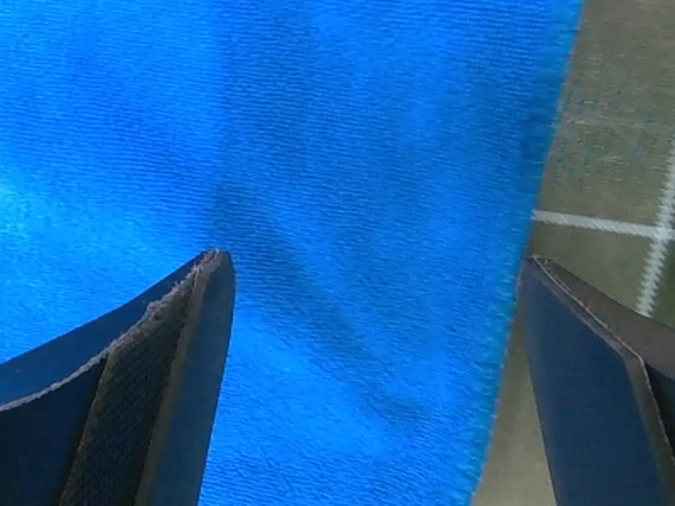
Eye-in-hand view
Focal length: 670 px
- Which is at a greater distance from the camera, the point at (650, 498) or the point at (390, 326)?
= point at (390, 326)
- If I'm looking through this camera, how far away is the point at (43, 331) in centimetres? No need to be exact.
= 18
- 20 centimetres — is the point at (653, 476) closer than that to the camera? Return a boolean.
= true
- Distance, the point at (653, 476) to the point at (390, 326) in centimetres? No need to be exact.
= 9
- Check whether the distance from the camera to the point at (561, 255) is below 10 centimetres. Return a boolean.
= false
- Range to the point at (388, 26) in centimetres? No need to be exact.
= 14
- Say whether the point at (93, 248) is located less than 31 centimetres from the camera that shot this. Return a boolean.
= true
